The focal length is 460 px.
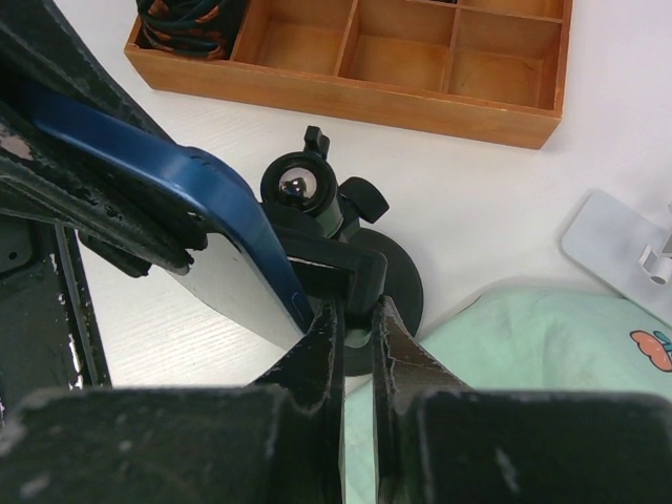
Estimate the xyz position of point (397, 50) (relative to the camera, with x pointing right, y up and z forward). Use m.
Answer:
(0.056, 0.180, 0.404)

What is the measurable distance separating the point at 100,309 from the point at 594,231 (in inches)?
15.32

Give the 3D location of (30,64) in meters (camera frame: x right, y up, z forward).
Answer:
(-0.051, 0.031, 0.079)

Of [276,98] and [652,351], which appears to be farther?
[276,98]

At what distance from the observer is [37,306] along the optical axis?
366 mm

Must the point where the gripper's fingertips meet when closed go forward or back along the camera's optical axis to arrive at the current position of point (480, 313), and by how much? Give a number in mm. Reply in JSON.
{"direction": "forward", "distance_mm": 173}

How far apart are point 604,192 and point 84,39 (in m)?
0.48

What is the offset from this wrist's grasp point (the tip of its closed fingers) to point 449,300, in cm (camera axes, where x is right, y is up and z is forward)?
(7.8, -2.0, 19.1)

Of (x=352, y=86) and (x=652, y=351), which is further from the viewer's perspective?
(x=352, y=86)

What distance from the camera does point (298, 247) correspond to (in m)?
0.14

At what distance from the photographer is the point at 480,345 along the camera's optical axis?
31.7cm

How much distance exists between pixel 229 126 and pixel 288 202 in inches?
10.52

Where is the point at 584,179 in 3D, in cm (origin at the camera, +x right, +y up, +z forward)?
(20.4, 6.0, 35.8)

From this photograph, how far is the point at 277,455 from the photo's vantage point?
0.03m

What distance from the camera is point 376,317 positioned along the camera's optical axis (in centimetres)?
12.0

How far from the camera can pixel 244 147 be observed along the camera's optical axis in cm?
39.2

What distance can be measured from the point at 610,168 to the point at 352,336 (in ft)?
1.15

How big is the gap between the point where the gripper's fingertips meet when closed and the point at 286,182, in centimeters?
5.1

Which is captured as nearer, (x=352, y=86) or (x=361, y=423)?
(x=361, y=423)

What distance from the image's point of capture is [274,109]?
39.9cm

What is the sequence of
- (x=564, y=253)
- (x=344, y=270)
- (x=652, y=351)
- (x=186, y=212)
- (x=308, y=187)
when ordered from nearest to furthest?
1. (x=186, y=212)
2. (x=344, y=270)
3. (x=308, y=187)
4. (x=652, y=351)
5. (x=564, y=253)

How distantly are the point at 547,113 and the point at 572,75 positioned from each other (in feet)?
0.32

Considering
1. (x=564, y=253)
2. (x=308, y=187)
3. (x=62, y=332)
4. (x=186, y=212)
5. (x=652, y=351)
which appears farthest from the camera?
(x=62, y=332)

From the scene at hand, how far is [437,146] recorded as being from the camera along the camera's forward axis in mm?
377

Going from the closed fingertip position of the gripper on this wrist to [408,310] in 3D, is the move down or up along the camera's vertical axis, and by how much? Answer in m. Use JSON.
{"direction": "down", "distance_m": 0.025}

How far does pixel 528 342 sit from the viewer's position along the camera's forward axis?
0.30 metres

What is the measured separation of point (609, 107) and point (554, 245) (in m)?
0.14
